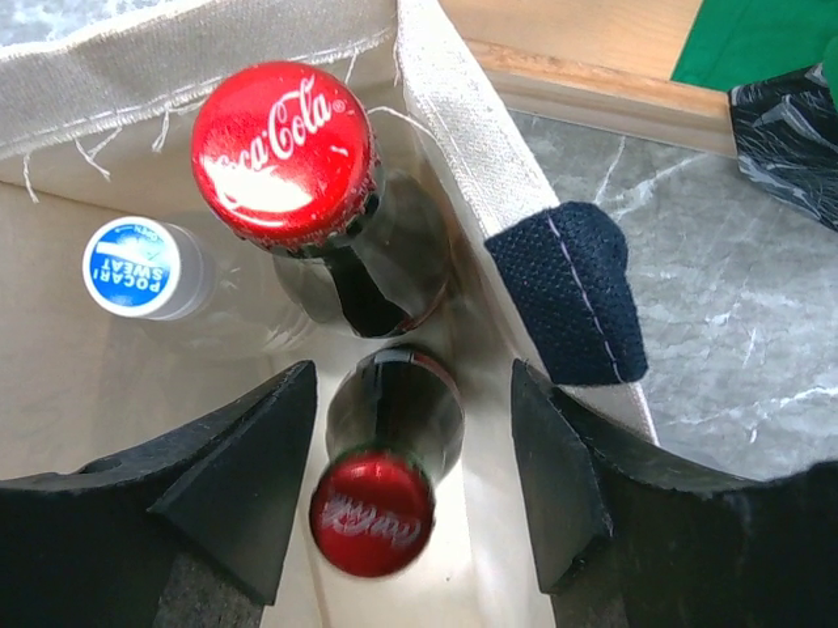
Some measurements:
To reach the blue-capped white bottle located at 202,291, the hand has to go left.
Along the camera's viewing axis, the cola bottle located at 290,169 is 7 centimeters out.
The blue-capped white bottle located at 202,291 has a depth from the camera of 17 centimeters.
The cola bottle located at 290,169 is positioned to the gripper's left.
